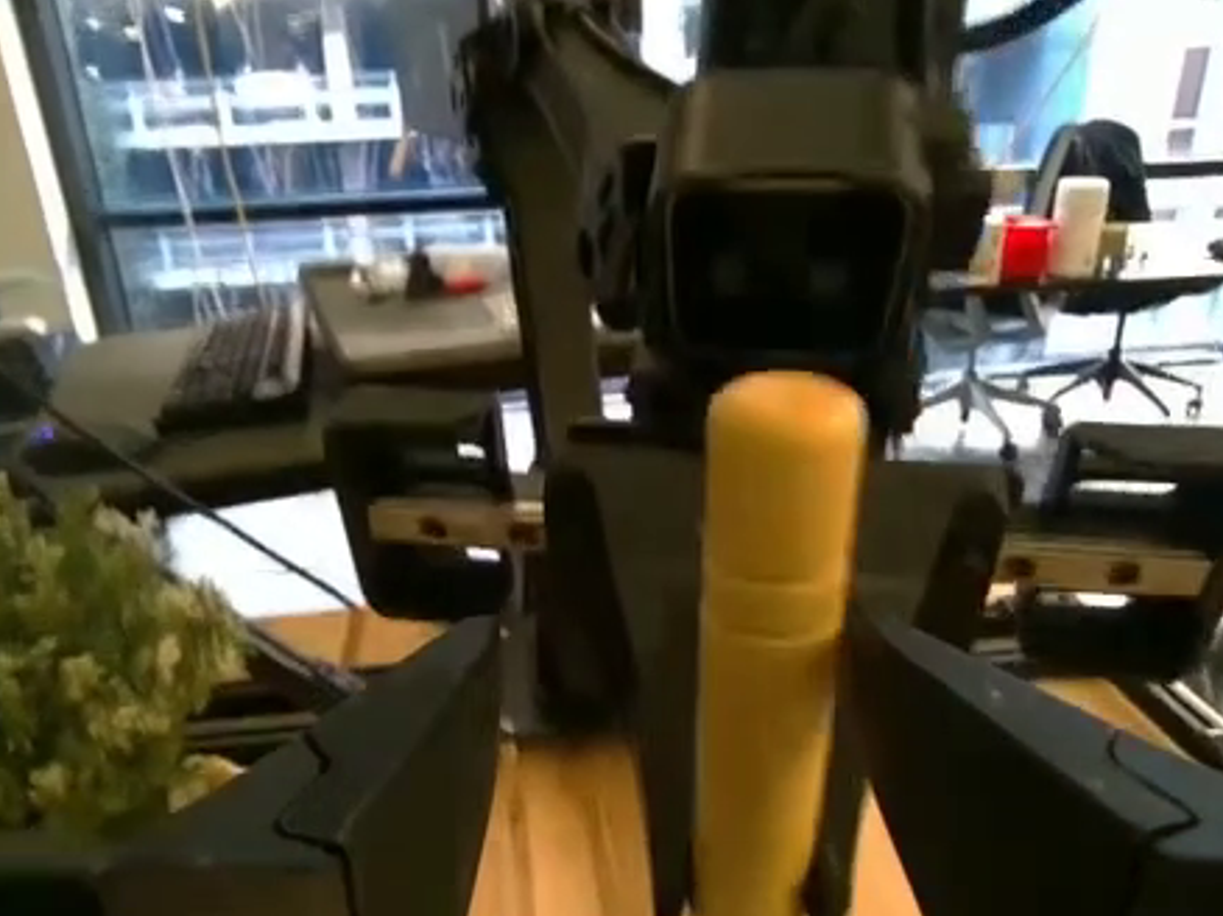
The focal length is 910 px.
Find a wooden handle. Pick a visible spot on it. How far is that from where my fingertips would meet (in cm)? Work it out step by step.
Where the fingertips would meet: at (696, 647), depth ≈ 10.9 cm
Wooden handle: at (786, 420), depth ≈ 9.2 cm
Forward = object depth − fingertip depth = 9.2 − 10.9 = -1.7 cm
Right of the fingertips ≈ 0.8 cm
Down from the fingertips ≈ -2.6 cm
Total distance = √(forward² + right² + down²) = √((-1.7)² + 0.8² + (-2.6)²) = 3.2 cm
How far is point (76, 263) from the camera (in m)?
3.218
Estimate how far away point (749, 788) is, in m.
0.114
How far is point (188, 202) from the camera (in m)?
3.369
